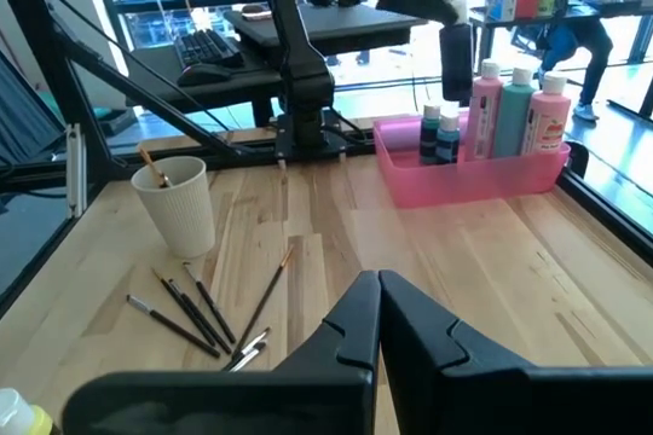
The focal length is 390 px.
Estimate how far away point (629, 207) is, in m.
1.941
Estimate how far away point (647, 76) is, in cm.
337.3
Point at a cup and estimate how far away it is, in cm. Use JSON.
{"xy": [178, 204], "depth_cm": 43.9}
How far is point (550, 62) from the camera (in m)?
2.932
